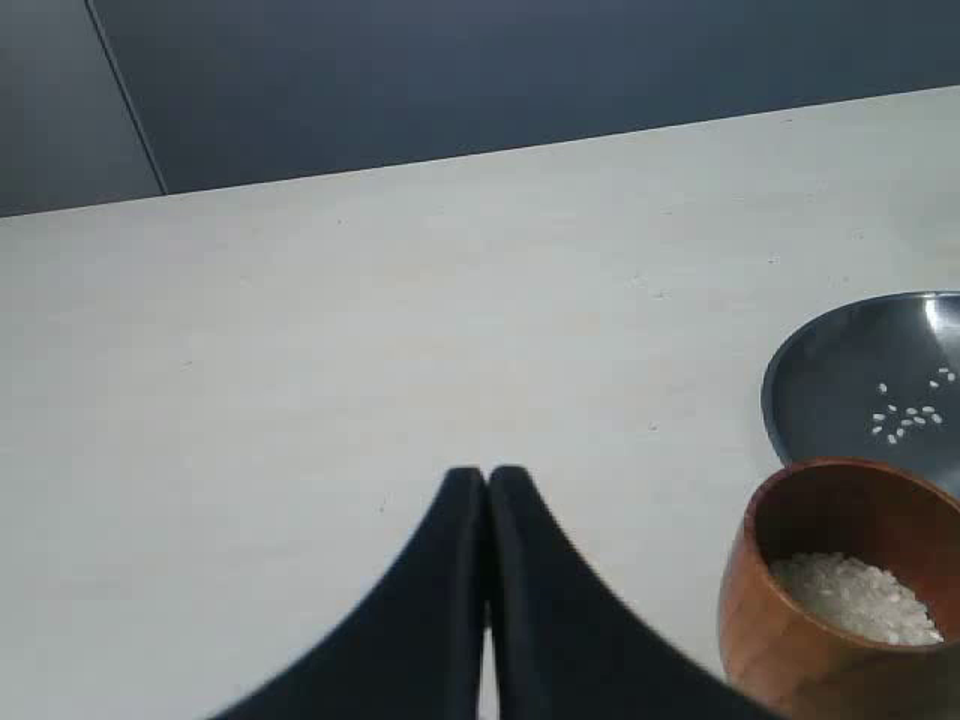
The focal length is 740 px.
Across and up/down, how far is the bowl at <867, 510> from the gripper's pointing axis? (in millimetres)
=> Shift 126 millimetres right and 71 millimetres down.
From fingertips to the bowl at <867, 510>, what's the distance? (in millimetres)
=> About 180 millimetres straight-line.
